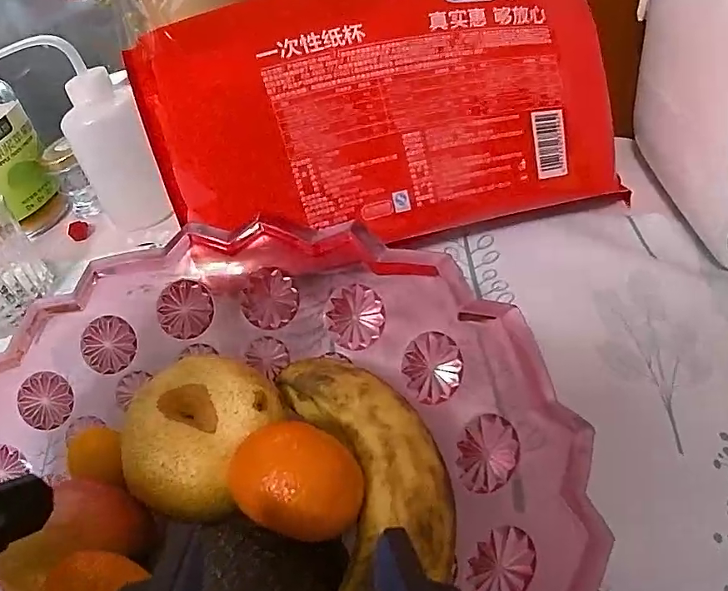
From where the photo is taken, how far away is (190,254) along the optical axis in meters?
0.241

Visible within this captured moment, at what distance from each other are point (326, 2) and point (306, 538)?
0.240 meters

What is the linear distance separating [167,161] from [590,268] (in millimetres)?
254

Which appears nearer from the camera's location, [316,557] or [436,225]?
[316,557]

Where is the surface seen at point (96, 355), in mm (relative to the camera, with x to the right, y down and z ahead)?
(-132, 26, 227)

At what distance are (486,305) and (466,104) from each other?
13.1 cm

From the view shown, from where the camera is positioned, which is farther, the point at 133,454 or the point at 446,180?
the point at 446,180

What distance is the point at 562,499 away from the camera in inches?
5.69

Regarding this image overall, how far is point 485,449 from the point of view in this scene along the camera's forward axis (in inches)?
7.05

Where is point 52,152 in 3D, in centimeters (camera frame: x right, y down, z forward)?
(-25.2, -13.5, 36.1)

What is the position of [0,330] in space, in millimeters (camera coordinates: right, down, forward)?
(-262, 13, 303)

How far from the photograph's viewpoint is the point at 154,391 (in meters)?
0.188

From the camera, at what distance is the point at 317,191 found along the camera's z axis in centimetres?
26.3

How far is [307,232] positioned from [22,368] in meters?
0.155

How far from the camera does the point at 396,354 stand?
0.714 feet

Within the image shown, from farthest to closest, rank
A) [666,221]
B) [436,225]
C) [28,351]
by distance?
[666,221] > [436,225] > [28,351]

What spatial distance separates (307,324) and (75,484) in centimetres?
12.5

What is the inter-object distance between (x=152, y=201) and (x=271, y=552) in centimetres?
29.0

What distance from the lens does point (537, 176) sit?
0.965ft

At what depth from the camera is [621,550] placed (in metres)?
0.186

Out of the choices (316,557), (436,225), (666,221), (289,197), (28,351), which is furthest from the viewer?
(666,221)

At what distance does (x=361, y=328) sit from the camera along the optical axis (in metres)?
0.227

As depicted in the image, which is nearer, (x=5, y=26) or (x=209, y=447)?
(x=209, y=447)
